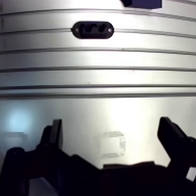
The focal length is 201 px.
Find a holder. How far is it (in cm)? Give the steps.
Pixel: (92, 29)
Opposite edges: (71, 30), (114, 30)
Span in the image = 114 − 71 = 43 px
Real span ≈ 10.7 cm
Depth = focal length × real span ÷ span in the image = 201 × 10.7 ÷ 43 = 50.0 cm
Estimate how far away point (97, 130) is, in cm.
57.9
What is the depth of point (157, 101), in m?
0.547
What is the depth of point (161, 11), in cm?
46.0
